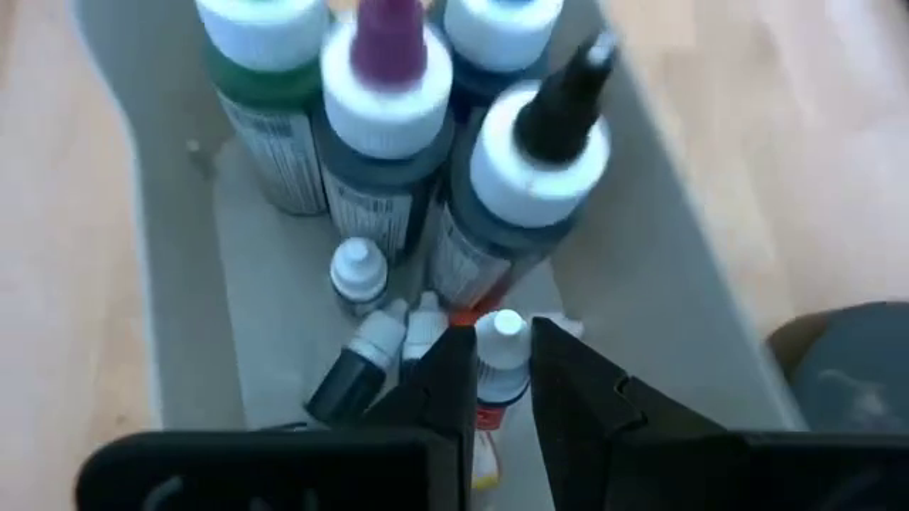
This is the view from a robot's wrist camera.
Q: Dragging the mouse pointer from the white cap at (531, 192) to the small white-capped bottle at (358, 271) in this image, which way would it move, right or left?
A: left
Q: Leaving out the nearer of the small white-capped bottle at (358, 271) and the white cap at (531, 192) to the camera, is the white cap at (531, 192) the one left?
A: no
Q: Using column numbers that increase to the right, is the column of the small white-capped bottle at (358, 271) the smaller number compared with the white cap at (531, 192)?
A: yes
